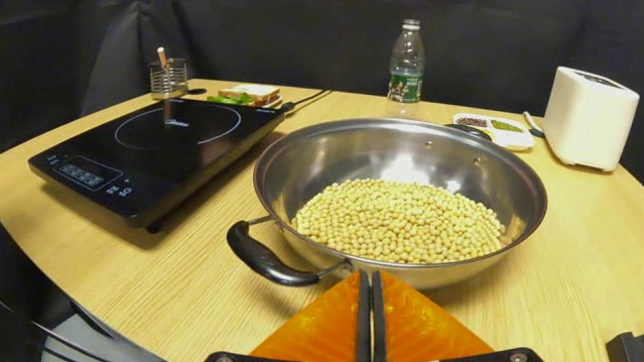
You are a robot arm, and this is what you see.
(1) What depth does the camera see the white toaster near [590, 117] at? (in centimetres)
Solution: 36.1 centimetres.
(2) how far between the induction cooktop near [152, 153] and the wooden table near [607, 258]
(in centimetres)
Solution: 53.0 centimetres.
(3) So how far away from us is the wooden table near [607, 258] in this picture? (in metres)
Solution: 0.230 metres.
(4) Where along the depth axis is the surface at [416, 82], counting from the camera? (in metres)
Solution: 0.520 metres.
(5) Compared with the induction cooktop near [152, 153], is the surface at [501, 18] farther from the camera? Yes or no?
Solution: Yes.
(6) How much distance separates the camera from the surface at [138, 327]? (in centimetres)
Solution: 19.4 centimetres.
